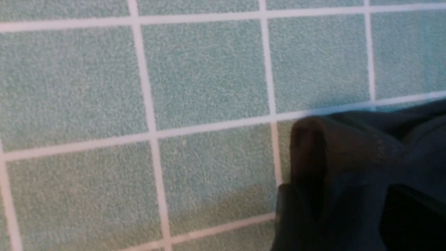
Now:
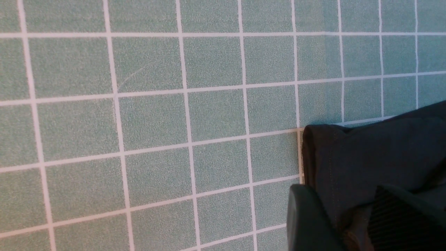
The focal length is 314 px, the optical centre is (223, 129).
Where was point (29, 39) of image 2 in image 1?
out of view
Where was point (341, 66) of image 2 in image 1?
out of view
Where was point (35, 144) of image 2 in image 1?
out of view
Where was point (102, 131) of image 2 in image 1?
out of view
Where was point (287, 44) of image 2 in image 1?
out of view
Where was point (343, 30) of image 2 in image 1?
out of view
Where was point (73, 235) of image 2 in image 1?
out of view
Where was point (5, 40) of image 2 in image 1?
out of view
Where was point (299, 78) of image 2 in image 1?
[375, 3]
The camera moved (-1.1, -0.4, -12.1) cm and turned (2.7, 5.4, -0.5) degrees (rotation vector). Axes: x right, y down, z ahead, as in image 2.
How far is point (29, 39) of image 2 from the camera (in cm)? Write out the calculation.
Same point in image 1: out of view, so can't triangulate
Estimated depth ≈ 18.7 cm
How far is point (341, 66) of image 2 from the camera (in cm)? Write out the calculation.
Same point in image 1: out of view, so can't triangulate
Estimated depth ≈ 27.7 cm
